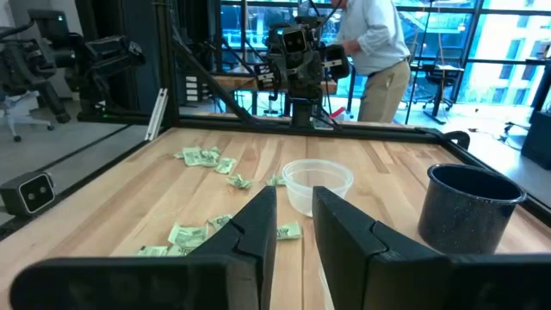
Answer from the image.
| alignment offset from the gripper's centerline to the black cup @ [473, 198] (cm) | right by 20.7, down by 9.6 |
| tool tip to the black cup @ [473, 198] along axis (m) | 0.170 |
